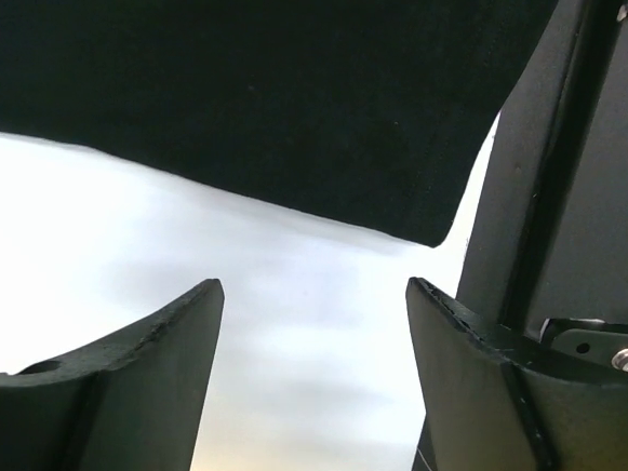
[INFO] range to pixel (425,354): 0.13m
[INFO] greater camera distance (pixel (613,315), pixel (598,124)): pixel (613,315)
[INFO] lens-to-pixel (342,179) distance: 0.19m
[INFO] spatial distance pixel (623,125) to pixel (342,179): 0.12m
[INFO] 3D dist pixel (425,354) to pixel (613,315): 0.13m
